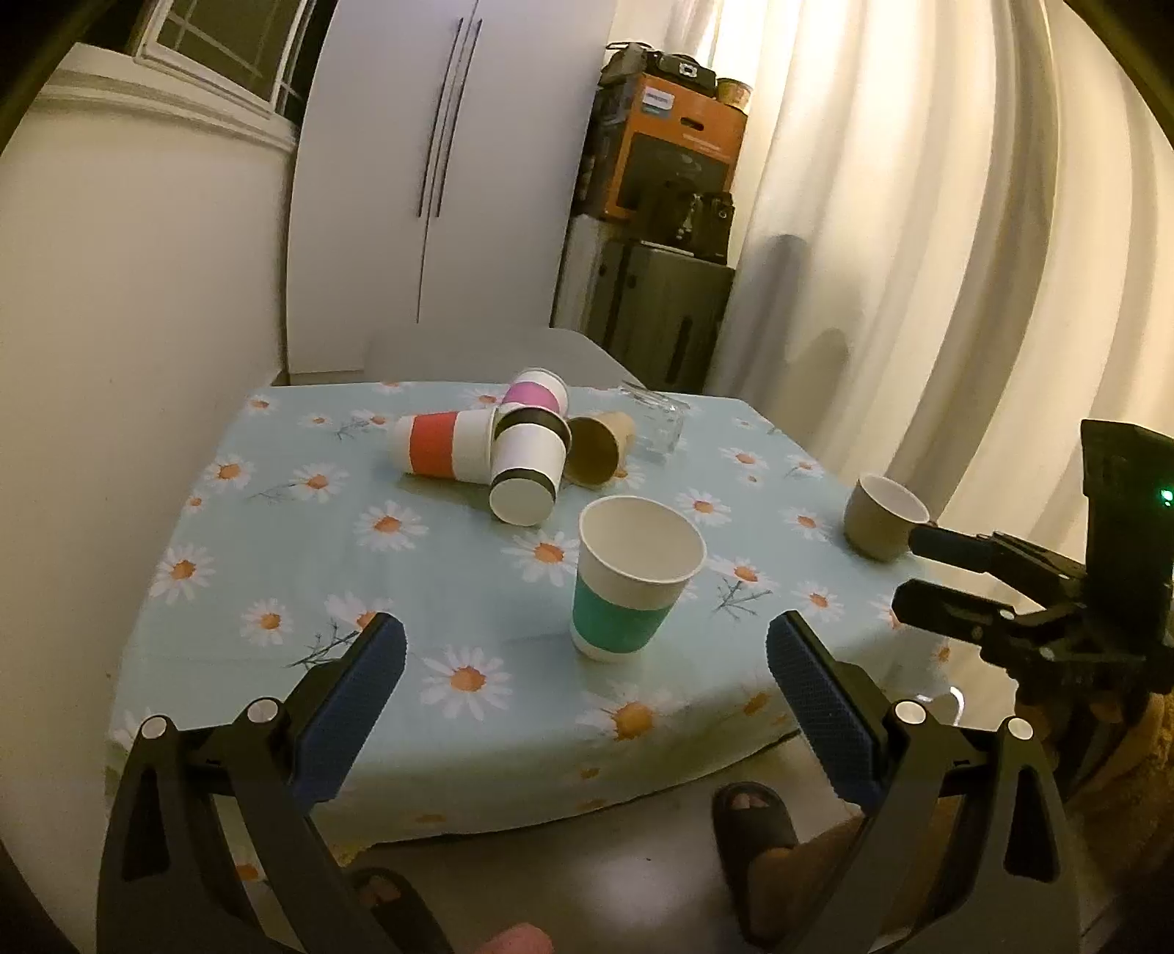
Q: How far is the black-banded white cup @ <527, 470> located from the table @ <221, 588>? Answer in a sentence.
A: The actual distance between the black-banded white cup @ <527, 470> and the table is close to 259 mm.
Q: Tell me how wide the teal-banded paper cup @ <633, 580> is. Answer in a sentence.
A: The physical width of the teal-banded paper cup @ <633, 580> comes out to 62 mm.
Q: How far do you reckon the teal-banded paper cup @ <633, 580> is from the red-banded cup @ <445, 456>? Answer in a sentence.
A: A straight line from the teal-banded paper cup @ <633, 580> to the red-banded cup @ <445, 456> would be 222 mm long.
Q: how long is the teal-banded paper cup @ <633, 580>
Answer in a sentence.
A: The true length of the teal-banded paper cup @ <633, 580>, not its pixel size, is 97 mm.
